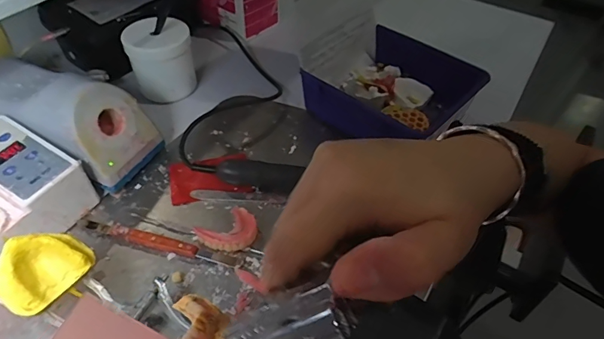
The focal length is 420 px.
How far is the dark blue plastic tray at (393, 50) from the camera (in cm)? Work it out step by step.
Opposite edges: (300, 72), (490, 79)
Actual size ≈ 22.8 cm
Apparent size = √((490 − 300)² + (79 − 72)²) = 190 px
Distance from the camera = focal length × actual size ÷ apparent size = 420 × 22.8 ÷ 190 = 50.4 cm
